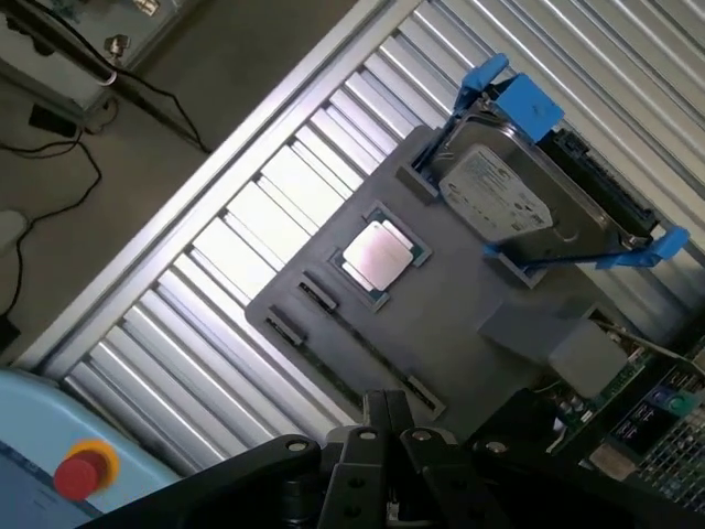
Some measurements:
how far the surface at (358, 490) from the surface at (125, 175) The distance is about 53.4 inches.
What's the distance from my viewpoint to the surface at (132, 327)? It's roughly 13.9 inches from the lens.
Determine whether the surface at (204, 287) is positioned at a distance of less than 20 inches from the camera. yes
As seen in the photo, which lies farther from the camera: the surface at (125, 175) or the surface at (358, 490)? The surface at (125, 175) lies farther out.
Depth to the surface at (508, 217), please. Its depth is about 10.4 inches.
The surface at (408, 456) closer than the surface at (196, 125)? yes
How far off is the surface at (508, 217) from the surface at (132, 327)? approx 11.8 inches
